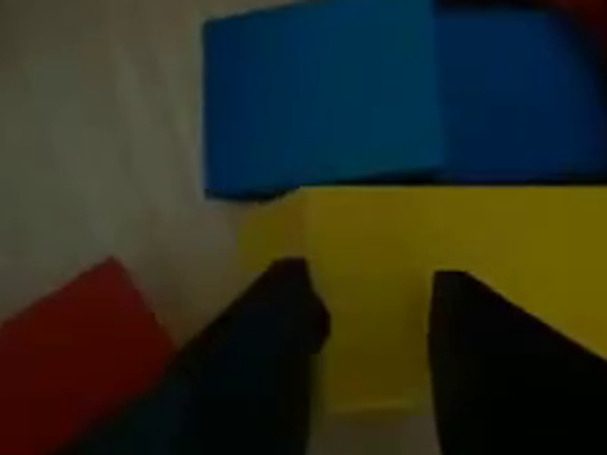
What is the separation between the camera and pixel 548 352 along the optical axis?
0.082 m

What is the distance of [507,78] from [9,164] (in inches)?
3.14

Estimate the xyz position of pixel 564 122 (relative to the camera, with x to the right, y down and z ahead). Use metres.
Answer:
(0.044, -0.018, 0.141)

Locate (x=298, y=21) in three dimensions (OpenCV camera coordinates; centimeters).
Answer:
(-0.1, -3.2, 13.0)

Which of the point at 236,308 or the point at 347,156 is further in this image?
the point at 347,156

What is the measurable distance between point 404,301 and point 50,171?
0.057m

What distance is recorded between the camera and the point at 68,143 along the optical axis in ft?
0.422

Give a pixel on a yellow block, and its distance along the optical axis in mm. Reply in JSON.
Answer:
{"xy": [538, 275], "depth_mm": 121}

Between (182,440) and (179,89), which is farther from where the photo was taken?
(179,89)

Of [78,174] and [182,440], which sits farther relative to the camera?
[78,174]

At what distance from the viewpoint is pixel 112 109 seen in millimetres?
132

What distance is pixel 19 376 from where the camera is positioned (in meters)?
0.106

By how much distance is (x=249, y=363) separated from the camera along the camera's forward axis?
0.079 meters

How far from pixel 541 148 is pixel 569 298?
0.029 meters

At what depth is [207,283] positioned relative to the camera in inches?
5.28

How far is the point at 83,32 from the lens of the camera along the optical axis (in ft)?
0.433

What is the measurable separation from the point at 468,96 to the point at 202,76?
4.3 cm

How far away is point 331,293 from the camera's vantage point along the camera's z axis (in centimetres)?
11.0
